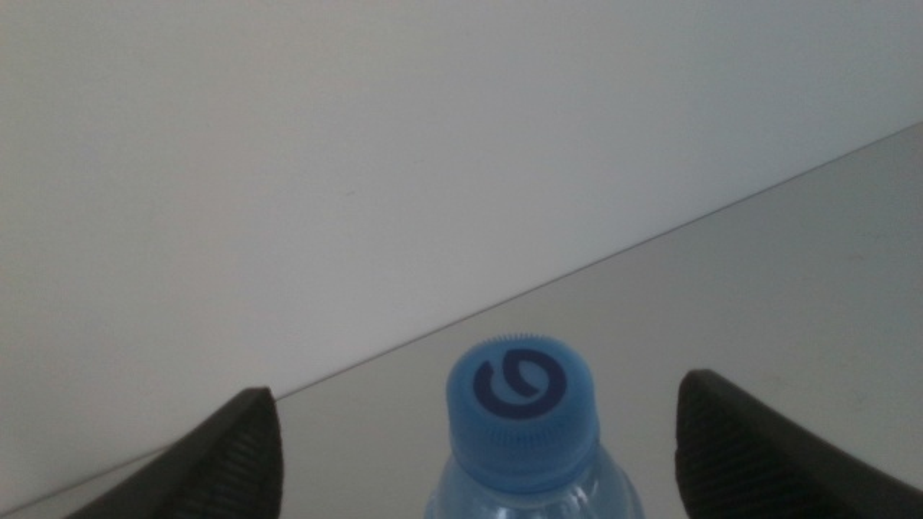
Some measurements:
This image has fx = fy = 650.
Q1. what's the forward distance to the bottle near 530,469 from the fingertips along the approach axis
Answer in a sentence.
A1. The bottle near 530,469 lies ahead of the gripper tips, along the gripper axis, by 15.6 centimeters.

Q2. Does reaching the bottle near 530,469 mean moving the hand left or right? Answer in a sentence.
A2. The bottle near 530,469 lies to the gripper's right.

